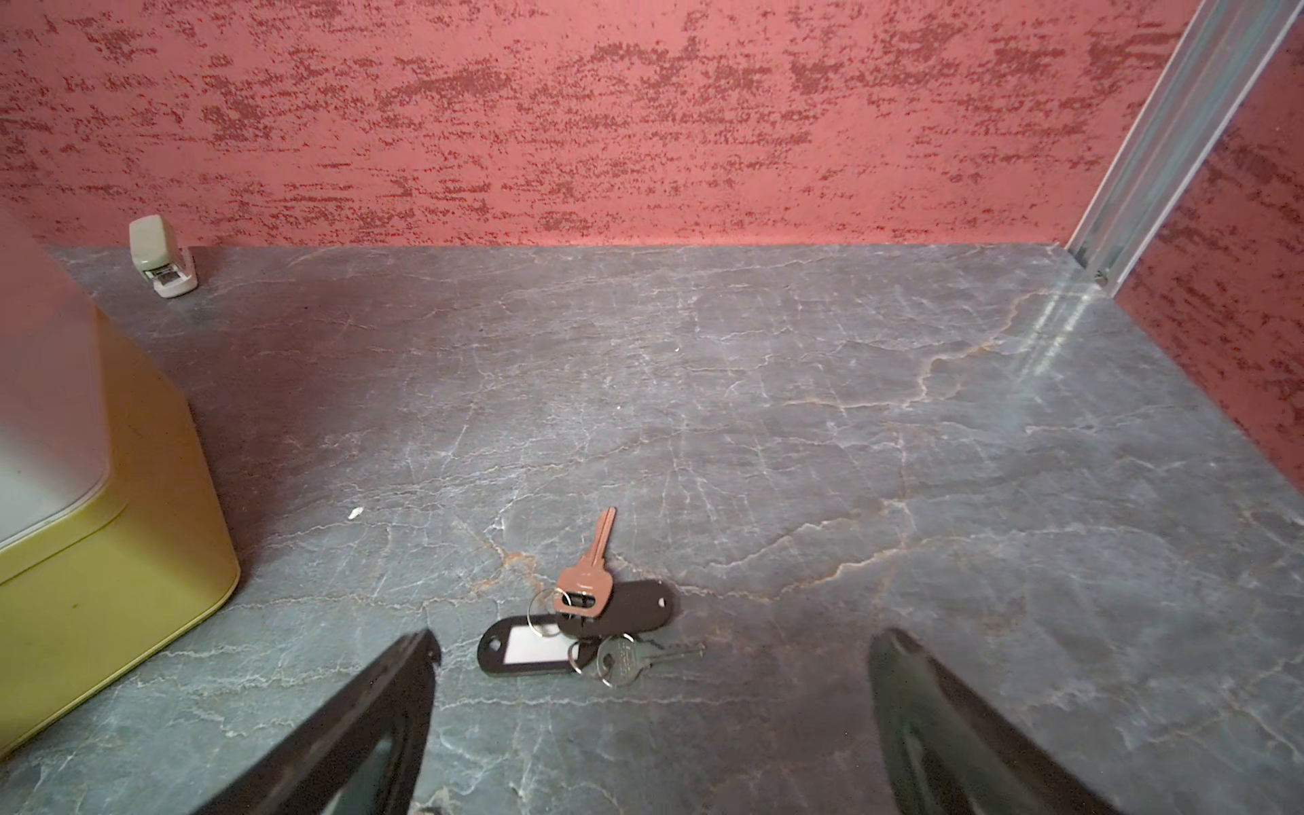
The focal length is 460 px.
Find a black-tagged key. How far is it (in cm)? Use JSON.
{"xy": [513, 652], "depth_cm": 18.4}
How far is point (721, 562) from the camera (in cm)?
20.6
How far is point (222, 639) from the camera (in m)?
0.199
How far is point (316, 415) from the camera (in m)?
0.294
